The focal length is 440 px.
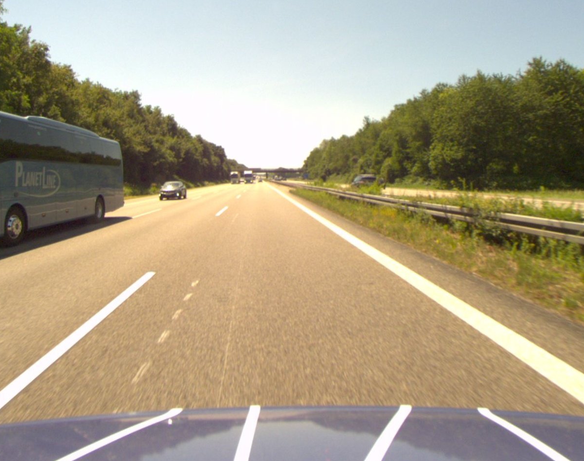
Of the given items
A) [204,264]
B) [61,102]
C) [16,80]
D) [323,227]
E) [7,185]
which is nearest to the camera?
[204,264]

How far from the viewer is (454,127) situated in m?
63.2

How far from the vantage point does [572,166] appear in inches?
2414

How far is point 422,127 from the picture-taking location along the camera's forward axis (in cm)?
7535

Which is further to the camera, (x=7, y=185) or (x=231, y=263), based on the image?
(x=7, y=185)

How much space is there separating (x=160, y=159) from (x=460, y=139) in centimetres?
4669

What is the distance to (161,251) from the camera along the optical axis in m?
10.5

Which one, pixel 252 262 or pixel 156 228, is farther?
pixel 156 228

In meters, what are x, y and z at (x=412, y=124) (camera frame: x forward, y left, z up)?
(79.04, -20.68, 18.94)

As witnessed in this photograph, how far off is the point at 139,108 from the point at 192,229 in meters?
67.6

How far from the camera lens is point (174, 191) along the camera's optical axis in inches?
1422

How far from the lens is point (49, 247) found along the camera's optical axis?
11456 mm

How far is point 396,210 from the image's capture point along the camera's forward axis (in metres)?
15.2

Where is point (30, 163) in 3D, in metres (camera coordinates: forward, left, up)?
(11.36, 7.15, 1.81)

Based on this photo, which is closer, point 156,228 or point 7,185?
point 7,185

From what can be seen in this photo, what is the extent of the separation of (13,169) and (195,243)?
497 centimetres

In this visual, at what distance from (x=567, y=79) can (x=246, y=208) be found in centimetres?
5735

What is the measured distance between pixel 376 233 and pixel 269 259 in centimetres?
475

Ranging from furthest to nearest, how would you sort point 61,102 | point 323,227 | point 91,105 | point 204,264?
point 91,105, point 61,102, point 323,227, point 204,264

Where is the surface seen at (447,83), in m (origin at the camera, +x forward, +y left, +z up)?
(74.13, -25.27, 24.49)

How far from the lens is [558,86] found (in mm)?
61495

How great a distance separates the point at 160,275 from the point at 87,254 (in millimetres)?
3409

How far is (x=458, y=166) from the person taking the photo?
6370 cm
